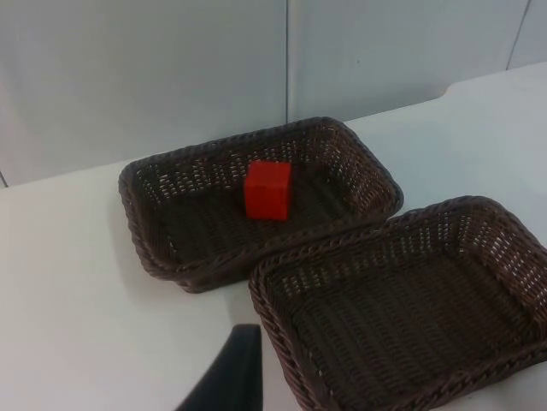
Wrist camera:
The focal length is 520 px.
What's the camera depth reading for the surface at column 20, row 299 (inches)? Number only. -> 22
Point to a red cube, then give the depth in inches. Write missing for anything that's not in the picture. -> column 267, row 191, 23 inches
